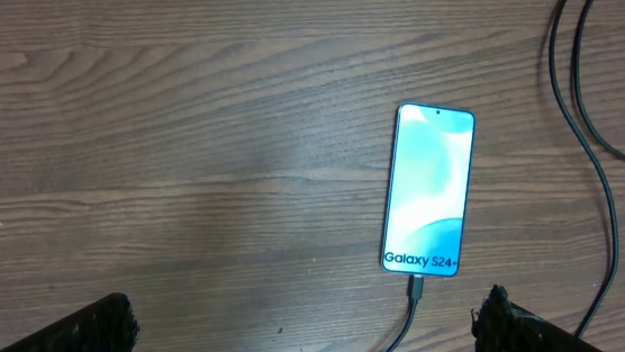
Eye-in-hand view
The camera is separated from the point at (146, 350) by thirteen inches.
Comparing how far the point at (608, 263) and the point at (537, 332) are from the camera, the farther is the point at (608, 263).
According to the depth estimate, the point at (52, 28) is thirteen inches from the camera.
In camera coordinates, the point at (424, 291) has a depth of fourteen inches.
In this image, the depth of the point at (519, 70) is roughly fourteen inches.
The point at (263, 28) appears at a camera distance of thirteen inches.
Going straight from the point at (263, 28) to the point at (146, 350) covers twelve inches.
